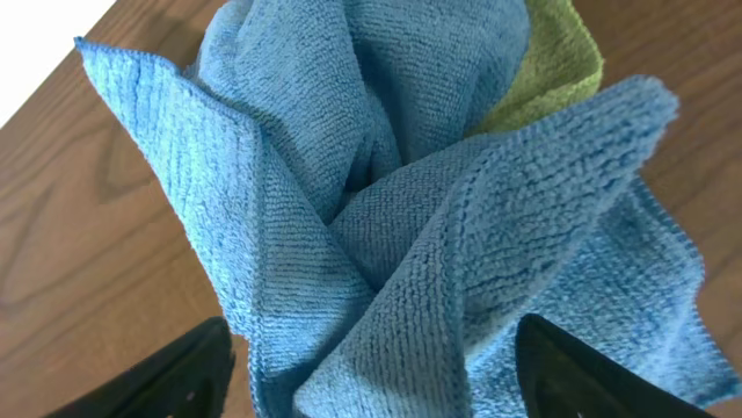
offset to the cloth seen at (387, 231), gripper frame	0.6 cm to the right; 1.7 cm up; 2.8 cm forward
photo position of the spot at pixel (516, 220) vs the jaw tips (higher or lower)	higher
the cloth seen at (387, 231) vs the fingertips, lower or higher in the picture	higher
